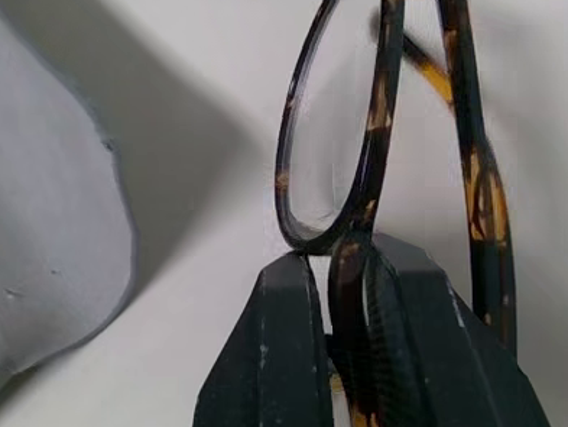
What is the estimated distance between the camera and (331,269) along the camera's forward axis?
0.094 m

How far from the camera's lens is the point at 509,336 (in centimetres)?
8.6

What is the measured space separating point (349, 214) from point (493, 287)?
26mm

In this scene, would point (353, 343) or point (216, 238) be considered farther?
point (216, 238)

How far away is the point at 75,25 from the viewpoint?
19.3 centimetres

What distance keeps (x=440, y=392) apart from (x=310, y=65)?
0.114 meters

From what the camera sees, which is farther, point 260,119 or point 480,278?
point 260,119

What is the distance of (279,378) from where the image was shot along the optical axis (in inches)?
2.53

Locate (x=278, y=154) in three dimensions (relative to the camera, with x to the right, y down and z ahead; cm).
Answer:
(-0.1, -1.5, 14.7)

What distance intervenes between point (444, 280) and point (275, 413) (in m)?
0.030

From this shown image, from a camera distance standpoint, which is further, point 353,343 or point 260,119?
point 260,119

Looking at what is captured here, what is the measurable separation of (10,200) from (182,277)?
65 millimetres

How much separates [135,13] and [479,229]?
14.2 cm

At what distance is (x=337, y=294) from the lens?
0.091m

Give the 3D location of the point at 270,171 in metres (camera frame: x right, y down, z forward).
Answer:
(-0.003, -0.011, 0.148)

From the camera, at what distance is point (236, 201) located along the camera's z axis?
147mm

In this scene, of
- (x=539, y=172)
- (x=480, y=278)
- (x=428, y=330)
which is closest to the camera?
(x=428, y=330)

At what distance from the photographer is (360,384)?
0.279 feet

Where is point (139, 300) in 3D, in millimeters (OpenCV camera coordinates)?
(-36, 22, 143)

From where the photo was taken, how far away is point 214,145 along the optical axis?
0.156m

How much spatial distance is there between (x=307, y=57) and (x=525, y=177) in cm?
6.6

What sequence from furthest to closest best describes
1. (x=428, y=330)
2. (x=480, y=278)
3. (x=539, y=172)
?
(x=539, y=172) → (x=480, y=278) → (x=428, y=330)

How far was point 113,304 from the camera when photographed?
14.4 centimetres
